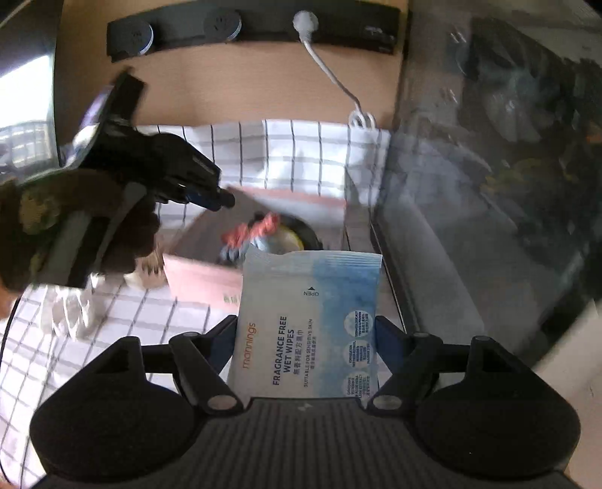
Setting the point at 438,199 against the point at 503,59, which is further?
the point at 438,199

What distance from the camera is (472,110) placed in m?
0.19

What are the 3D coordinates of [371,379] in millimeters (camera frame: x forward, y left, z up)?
(107, -28, -53)

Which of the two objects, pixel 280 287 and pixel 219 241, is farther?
pixel 219 241

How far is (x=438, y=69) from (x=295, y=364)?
0.30 metres

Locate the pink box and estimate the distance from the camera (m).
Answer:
[203, 278], 0.288 m

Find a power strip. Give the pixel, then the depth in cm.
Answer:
(245, 29), 31.5 cm

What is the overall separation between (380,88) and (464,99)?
22.4 cm

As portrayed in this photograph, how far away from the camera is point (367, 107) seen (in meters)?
0.39

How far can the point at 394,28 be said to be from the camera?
0.31 meters

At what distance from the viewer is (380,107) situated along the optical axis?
393 mm

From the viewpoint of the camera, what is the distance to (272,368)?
0.352 ft

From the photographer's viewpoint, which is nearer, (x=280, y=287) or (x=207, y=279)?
(x=280, y=287)

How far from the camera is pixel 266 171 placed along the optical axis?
46.5cm

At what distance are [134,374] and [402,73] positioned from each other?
40.6 centimetres

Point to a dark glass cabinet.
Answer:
(489, 169)

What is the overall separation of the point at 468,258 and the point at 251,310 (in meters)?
0.18

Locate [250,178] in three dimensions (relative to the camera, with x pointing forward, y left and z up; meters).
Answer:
(0.471, 0.096, 0.130)

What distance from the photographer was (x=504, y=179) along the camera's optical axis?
16.9 cm

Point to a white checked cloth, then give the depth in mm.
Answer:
[294,150], 444 mm

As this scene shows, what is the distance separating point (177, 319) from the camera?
0.978 feet
